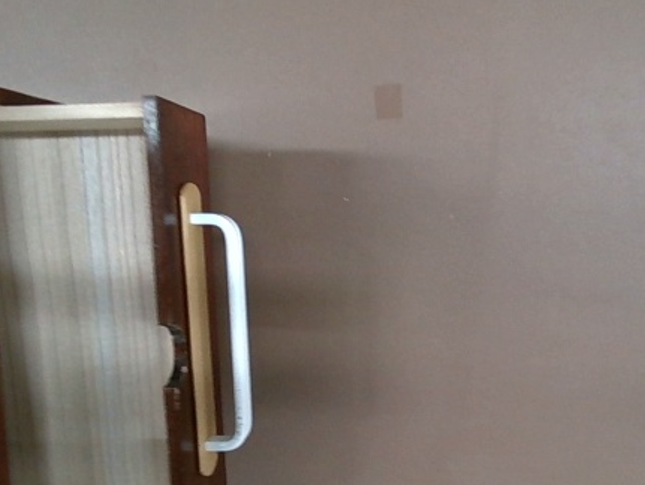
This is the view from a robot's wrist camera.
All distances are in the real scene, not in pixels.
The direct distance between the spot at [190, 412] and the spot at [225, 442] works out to 0.037 m.
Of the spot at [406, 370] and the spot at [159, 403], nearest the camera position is the spot at [159, 403].
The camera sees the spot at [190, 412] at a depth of 0.395 m.
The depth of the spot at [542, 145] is 0.490 m.
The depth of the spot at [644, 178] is 0.474 m.
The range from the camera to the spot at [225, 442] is 0.410 m.
